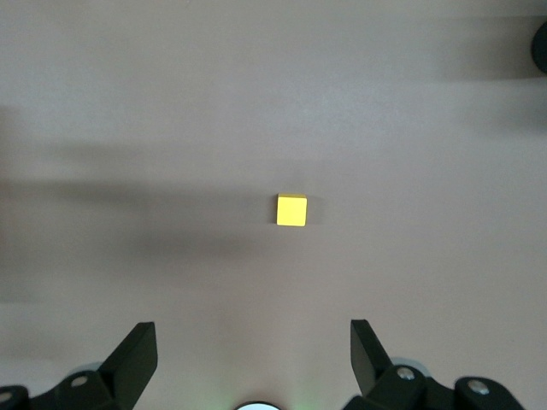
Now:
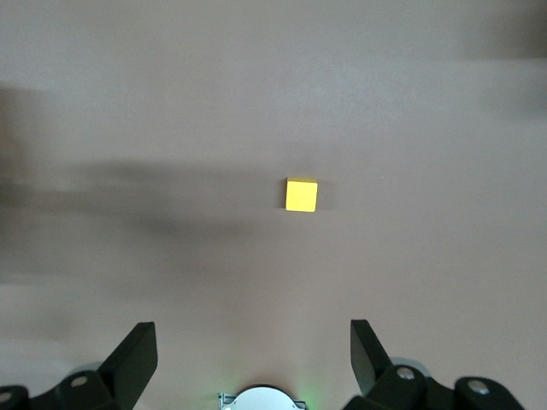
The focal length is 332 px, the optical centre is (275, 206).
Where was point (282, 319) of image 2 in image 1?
[275, 333]
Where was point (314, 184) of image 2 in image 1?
[304, 200]
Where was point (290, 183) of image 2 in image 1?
[280, 198]
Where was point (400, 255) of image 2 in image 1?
[389, 268]
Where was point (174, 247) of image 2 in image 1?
[169, 263]
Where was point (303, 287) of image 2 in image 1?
[296, 301]
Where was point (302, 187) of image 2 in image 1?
[292, 202]
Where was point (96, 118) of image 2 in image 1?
[93, 139]
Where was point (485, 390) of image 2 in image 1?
on the gripper
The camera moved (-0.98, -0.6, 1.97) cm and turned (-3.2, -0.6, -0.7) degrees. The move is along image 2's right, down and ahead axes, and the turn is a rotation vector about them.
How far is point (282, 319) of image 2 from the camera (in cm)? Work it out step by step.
Same point in image 1: (275, 333)
Lens distortion: small
Corrected for the turn = (275, 333) rotated by (3.2, 0.6, 0.7) degrees = (277, 312)
Shift in y = 312 - 319 = -7 px, too small to triangulate
Estimated depth ≈ 65.9 cm
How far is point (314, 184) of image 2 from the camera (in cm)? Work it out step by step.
Same point in image 1: (304, 200)
Lens distortion: small
Corrected for the turn = (304, 200) rotated by (3.2, 0.6, 0.7) degrees = (308, 182)
Shift in x = 308 - 314 = -6 px, too small to triangulate
Estimated depth ≈ 54.0 cm
